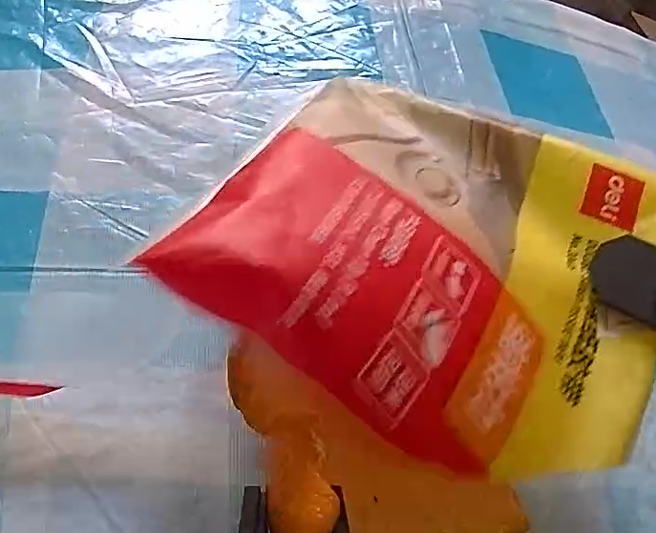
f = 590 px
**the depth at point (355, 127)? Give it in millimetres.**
Approx. 125 millimetres

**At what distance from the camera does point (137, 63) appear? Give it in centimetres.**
Approx. 19.6 centimetres

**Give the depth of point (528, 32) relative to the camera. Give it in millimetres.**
Approx. 265 millimetres

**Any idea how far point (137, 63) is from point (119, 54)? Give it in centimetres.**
Approx. 0.9 centimetres

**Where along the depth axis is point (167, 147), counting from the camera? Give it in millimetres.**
Approx. 178 millimetres

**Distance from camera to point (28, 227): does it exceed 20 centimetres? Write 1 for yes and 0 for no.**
0

